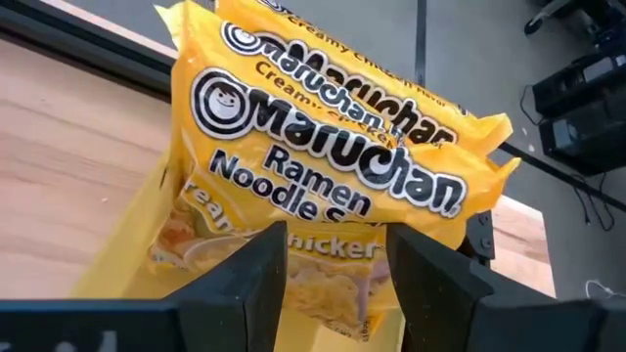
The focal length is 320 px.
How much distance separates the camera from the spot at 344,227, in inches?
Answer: 4.2 inches.
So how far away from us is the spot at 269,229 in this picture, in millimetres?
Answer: 96 millimetres.
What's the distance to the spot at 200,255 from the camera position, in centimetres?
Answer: 12.9 centimetres.
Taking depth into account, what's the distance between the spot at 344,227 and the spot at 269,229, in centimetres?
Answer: 2.6 centimetres.
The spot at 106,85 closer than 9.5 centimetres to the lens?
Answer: No.
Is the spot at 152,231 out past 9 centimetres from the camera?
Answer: Yes.
